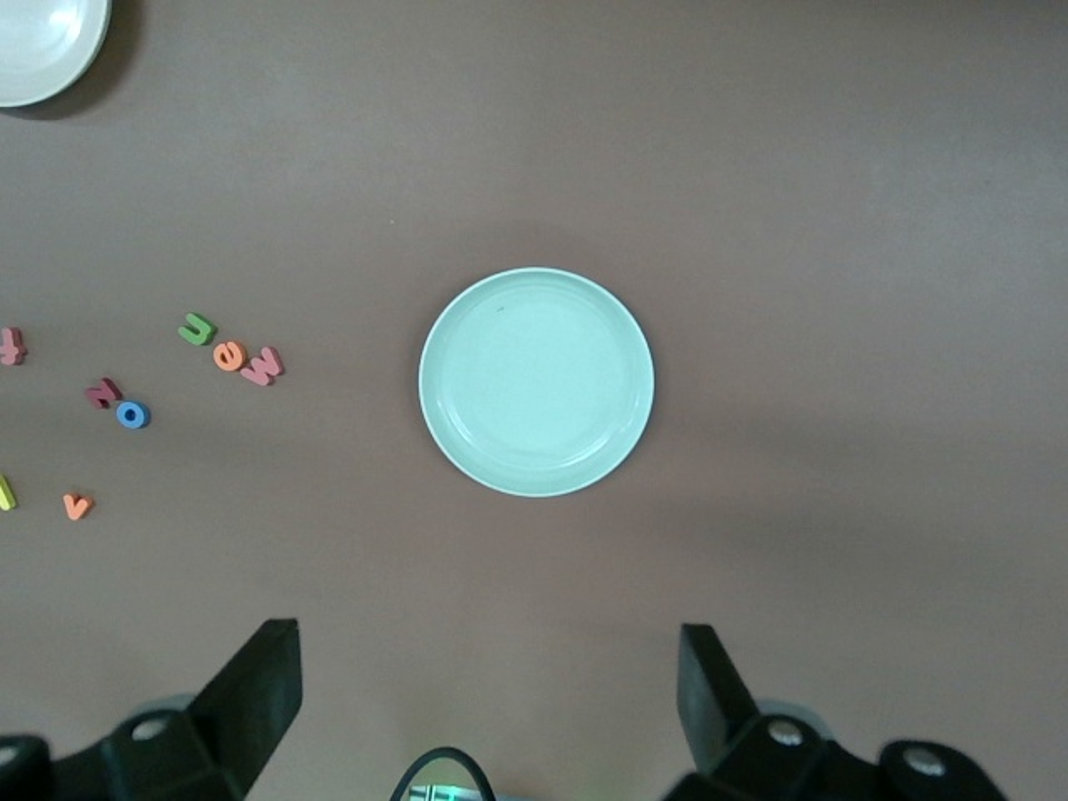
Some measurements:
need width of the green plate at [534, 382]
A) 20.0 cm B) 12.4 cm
A)
